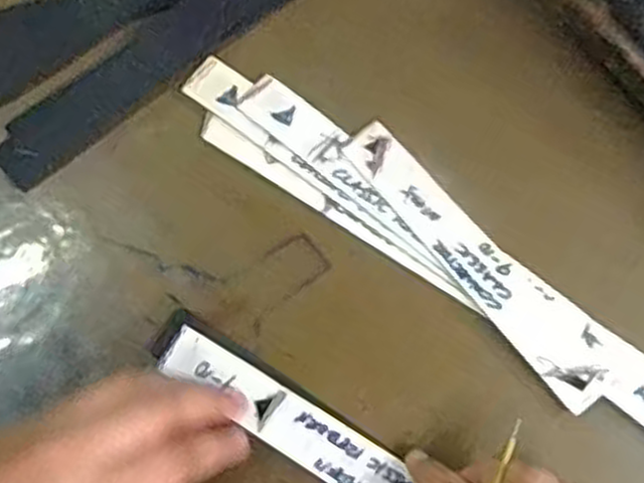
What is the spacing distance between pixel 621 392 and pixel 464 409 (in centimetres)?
7.1

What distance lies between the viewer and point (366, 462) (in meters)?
0.35

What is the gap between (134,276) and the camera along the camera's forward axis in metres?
0.37

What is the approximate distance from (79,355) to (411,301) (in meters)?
0.16

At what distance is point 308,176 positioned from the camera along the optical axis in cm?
38.8

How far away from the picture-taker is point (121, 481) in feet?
0.93

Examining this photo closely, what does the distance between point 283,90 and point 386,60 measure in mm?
59

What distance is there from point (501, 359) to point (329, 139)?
13.4 centimetres

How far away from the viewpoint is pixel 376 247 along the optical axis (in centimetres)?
38.2

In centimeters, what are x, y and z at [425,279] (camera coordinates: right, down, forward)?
(4.9, 1.8, 37.9)

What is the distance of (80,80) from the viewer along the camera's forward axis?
394 millimetres

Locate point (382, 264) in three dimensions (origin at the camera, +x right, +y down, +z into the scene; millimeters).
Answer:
(29, 11, 380)

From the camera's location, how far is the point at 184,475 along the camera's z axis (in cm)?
30.3

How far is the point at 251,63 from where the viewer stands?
0.40m

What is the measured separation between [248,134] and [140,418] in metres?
0.16

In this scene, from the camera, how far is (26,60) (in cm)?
39.4

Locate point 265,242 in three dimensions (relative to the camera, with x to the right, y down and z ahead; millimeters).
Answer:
(-28, 1, 381)

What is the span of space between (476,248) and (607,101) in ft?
0.36
